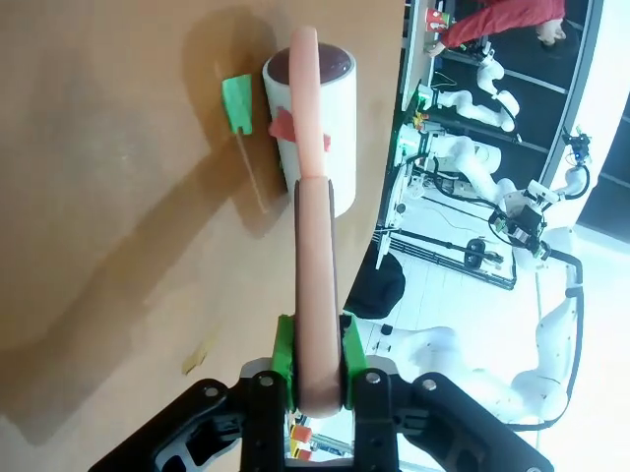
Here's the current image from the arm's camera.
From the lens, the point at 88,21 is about 0.067m away.
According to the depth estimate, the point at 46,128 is 0.068m from the camera.
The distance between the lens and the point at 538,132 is 3.840m.
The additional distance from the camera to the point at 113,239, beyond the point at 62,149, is 0.028m.
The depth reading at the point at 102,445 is 0.110m.
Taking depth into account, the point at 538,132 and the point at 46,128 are 5.009m apart.
